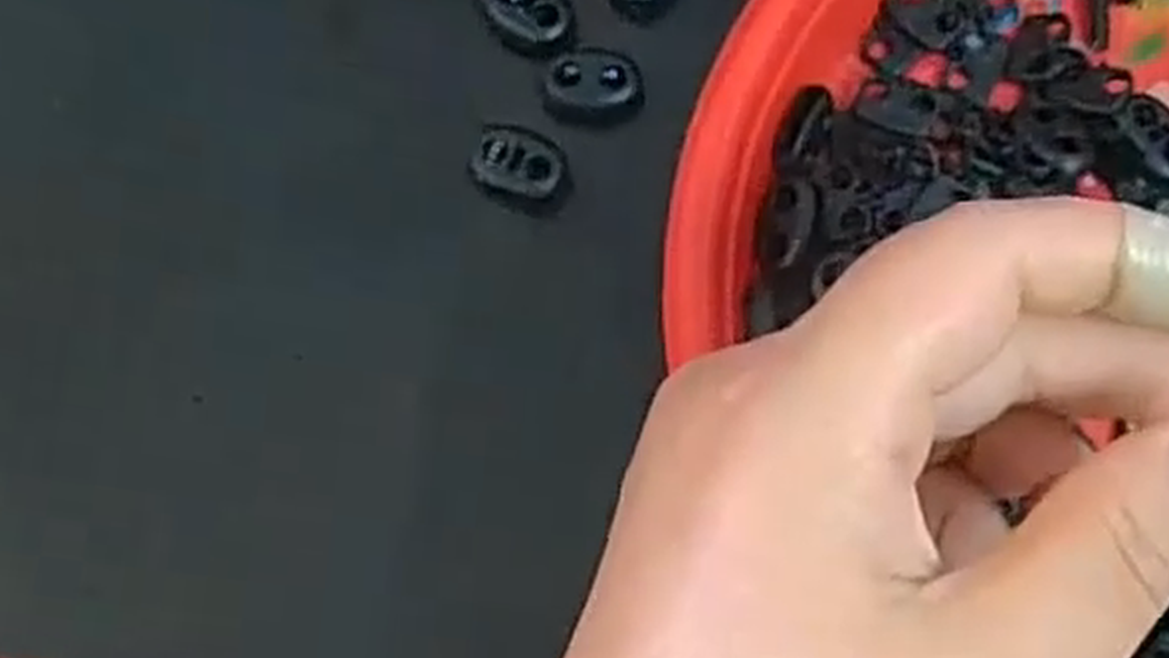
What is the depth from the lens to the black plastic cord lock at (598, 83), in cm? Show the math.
Opposite edges: (541, 87), (644, 87)
Actual span across the line of sight ≈ 2.3 cm
Apparent span = 644 - 541 = 103 px
Focal length ≈ 1360 px
Distance from the camera = focal length · actual span / apparent span = 1360 · 2.3 / 103 = 30.4 cm
